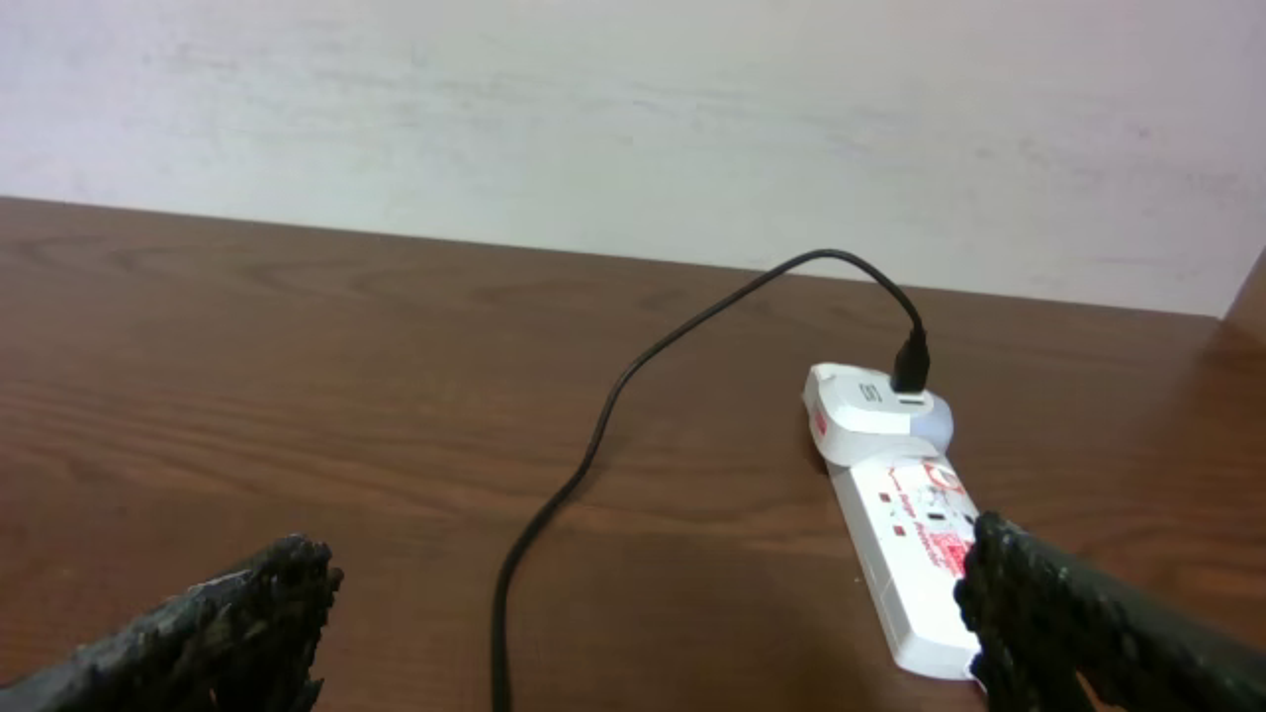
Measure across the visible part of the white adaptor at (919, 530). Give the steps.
Actual size ≈ 15.0 cm
Endpoints: (861, 368), (968, 664)
Size in pixels = √((968 - 861)² + (664 - 368)²) = 315 px
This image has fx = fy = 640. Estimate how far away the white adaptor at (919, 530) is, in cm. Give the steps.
Depth = focal length · actual size / size in pixels = 640 · 15.0 / 315 = 30.5 cm
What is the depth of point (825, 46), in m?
0.52
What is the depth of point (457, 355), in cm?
44.6
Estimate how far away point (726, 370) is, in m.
0.46
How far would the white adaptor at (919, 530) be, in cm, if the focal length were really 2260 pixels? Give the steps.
Depth = focal length · actual size / size in pixels = 2260 · 15.0 / 315 = 107.6 cm
